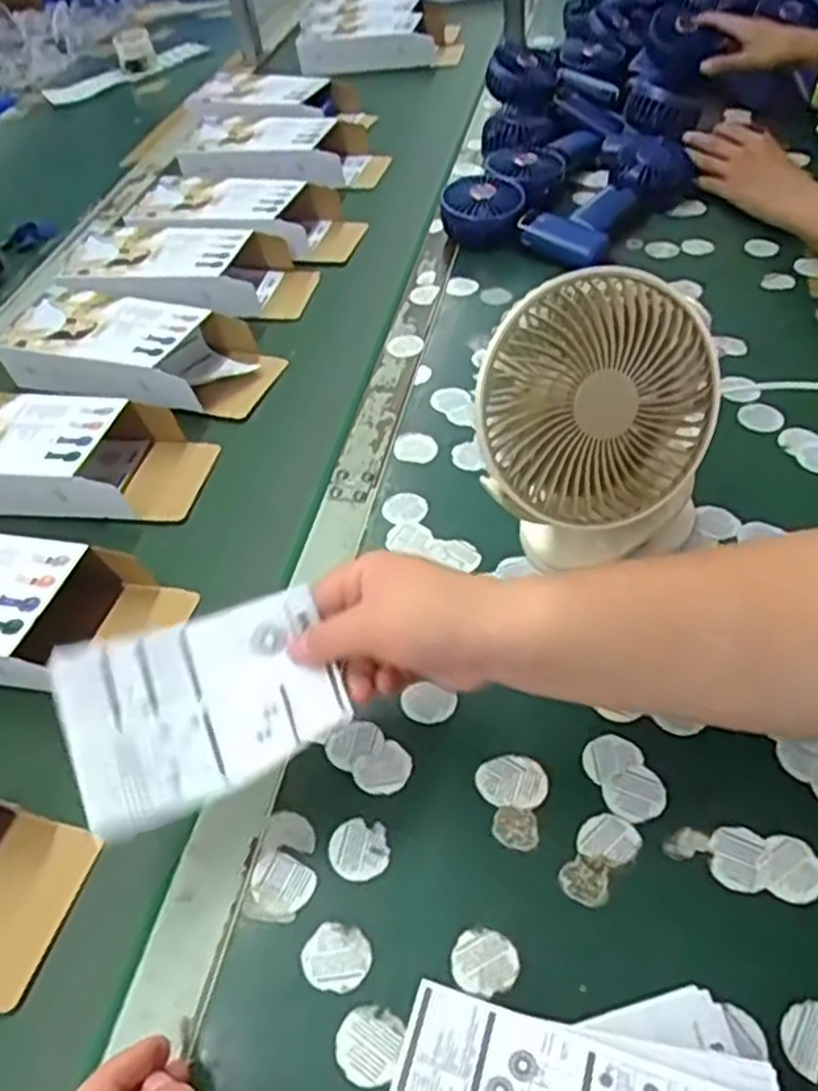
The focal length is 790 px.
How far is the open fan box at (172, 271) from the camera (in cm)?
80.4
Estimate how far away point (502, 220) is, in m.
0.793
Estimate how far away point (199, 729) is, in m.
0.390
